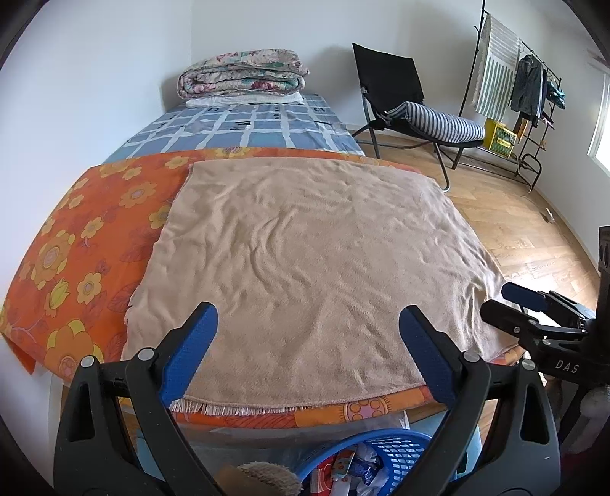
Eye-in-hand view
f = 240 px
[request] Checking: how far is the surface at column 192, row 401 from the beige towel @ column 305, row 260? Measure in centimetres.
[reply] 24.6 cm
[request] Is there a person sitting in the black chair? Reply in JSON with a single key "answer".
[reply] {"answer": "no"}
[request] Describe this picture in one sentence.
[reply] A beige cloth is spread over an orange floral cover in a bedroom, with black and blue grippers in the foreground and a bed, a folding chair and a clothes rack behind.
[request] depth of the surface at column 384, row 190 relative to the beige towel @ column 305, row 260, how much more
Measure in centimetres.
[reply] 16.7 cm
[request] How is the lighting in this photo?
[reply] The room is brightly and evenly lit, with daylight coming from the right.
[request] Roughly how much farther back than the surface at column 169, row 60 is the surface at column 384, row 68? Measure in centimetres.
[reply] 35.7 cm
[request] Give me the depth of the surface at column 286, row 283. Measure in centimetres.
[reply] 31.1 cm
